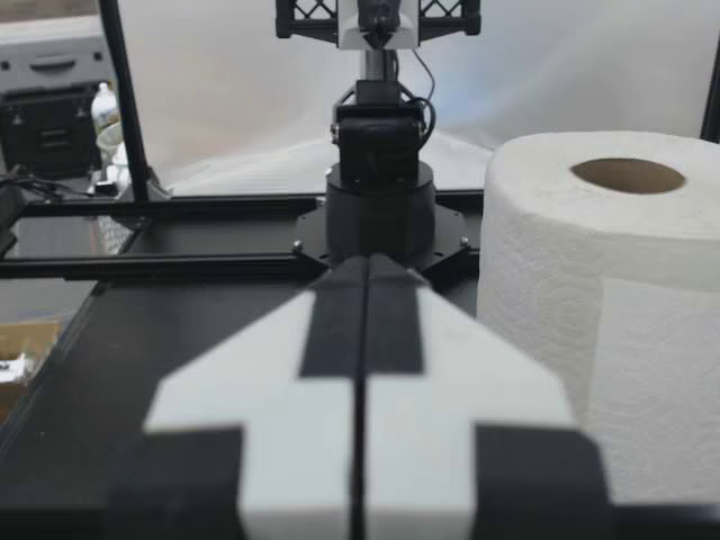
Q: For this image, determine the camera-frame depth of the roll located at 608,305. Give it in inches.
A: 11.3 in
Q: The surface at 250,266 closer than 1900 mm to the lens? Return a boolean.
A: true
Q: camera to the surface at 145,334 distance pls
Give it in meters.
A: 0.725 m
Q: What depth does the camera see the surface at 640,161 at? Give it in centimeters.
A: 34.2 cm
